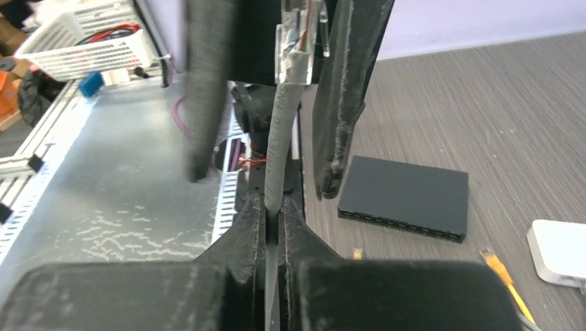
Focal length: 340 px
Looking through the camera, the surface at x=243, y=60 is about 5.8 in away.
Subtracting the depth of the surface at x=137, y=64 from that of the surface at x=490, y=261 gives -16.6 in.
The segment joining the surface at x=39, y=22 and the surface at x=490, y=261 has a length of 55.0 in.
